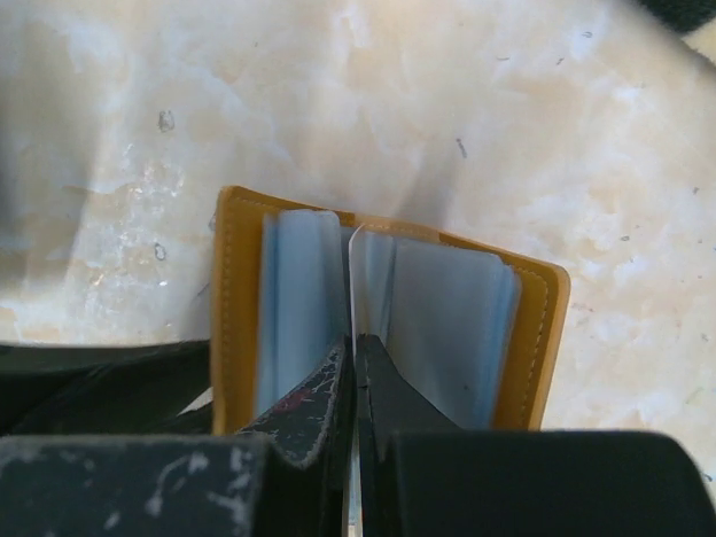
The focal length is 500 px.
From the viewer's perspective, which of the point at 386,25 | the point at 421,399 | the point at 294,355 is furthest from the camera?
the point at 386,25

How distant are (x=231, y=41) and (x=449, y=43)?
0.247 ft

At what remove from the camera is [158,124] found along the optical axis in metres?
0.179

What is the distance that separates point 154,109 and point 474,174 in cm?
11.6

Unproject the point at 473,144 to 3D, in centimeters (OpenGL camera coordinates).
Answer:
(4.1, 4.4, -17.3)

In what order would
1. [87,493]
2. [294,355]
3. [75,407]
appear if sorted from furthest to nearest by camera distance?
[294,355] > [75,407] > [87,493]

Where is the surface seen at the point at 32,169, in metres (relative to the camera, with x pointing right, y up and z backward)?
(-0.119, 0.036, -0.184)

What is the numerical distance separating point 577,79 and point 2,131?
20.6cm

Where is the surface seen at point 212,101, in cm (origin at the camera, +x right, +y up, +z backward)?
(-5.1, 5.9, -17.7)

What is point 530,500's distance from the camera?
0.031m

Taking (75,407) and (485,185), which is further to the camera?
(485,185)

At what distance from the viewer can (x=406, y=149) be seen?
0.573 feet

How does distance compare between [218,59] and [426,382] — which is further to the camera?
[218,59]

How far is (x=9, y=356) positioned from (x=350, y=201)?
0.359 feet

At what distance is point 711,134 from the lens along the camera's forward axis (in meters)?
0.167

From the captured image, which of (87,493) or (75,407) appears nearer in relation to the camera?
(87,493)

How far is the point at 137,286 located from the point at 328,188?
0.081 metres

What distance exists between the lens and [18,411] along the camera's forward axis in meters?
0.113

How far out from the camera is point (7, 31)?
0.178 m

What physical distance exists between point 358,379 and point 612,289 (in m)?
0.116

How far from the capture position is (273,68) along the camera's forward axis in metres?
0.174

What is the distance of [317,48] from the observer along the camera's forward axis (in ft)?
0.564

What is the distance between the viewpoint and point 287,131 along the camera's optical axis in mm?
177
